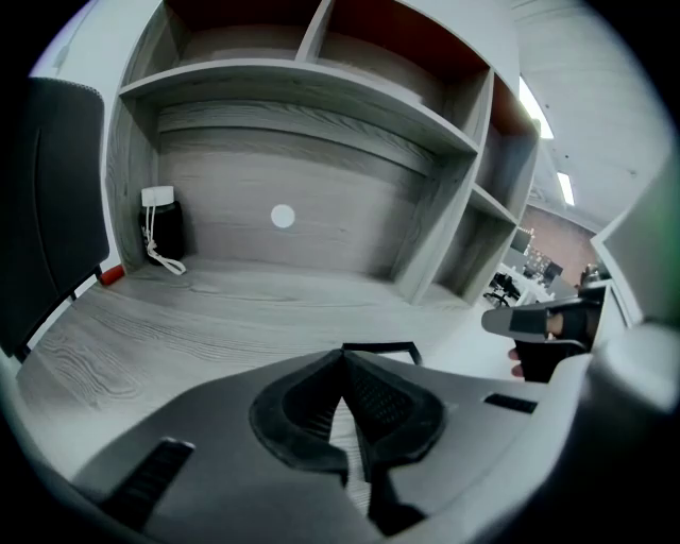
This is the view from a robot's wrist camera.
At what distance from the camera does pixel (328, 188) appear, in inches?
12.1
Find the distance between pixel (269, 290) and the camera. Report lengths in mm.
274
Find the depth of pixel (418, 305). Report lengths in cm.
34.3
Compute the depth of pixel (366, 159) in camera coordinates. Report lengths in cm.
28.7
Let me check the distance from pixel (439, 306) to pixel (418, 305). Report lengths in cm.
7.2
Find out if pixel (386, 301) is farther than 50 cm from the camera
No.
